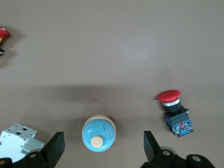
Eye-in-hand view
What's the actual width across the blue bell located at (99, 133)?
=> Approximately 6.0 centimetres.
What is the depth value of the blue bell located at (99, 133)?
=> Approximately 22.8 centimetres.
